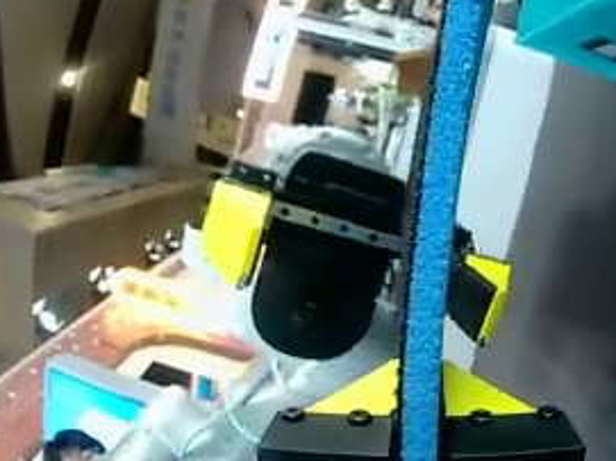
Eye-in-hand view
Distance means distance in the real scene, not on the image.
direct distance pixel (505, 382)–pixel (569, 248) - 0.8 ft
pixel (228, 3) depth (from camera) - 20.5 ft
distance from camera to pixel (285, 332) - 0.9 ft
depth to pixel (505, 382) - 2.1 ft
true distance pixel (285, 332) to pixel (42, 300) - 17.3 ft
